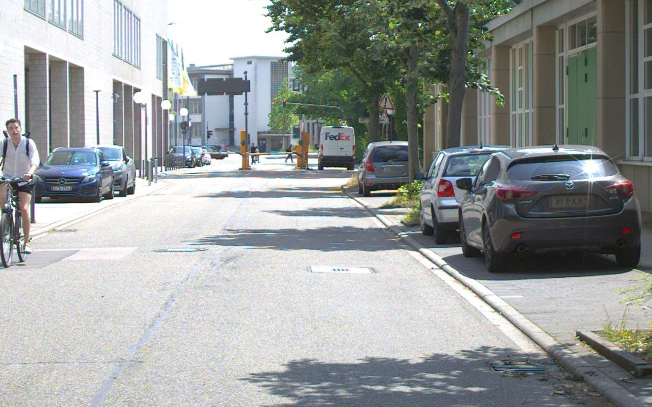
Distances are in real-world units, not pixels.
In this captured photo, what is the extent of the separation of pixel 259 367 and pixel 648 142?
20440 millimetres

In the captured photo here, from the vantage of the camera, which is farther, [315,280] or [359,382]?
[315,280]

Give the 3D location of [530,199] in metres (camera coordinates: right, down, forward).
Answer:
(2.31, -0.05, 18.07)

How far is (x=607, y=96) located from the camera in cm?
3365

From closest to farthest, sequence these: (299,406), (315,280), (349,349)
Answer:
(299,406), (349,349), (315,280)

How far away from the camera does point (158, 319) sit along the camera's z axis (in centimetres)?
1384

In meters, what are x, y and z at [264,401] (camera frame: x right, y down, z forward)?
(-0.37, 1.18, 9.55)

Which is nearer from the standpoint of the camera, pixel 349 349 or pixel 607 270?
pixel 349 349

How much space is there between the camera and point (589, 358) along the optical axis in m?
11.5

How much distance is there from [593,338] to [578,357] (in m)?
0.90

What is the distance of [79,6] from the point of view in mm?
62294

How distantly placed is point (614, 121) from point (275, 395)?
2174cm

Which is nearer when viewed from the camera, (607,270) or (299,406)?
(299,406)

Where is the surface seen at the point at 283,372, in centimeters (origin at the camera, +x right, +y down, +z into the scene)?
(-29, 113, 1076)

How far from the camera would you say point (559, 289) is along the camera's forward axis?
16.3 m

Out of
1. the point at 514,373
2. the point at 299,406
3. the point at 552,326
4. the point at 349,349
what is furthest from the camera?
the point at 552,326

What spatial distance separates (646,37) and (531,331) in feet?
58.2

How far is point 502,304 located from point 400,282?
2.87 metres

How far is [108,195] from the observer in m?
41.8

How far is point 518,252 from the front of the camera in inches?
723

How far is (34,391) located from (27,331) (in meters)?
3.39

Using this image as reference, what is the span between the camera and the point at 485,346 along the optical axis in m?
12.4

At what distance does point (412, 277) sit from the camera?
1866 centimetres
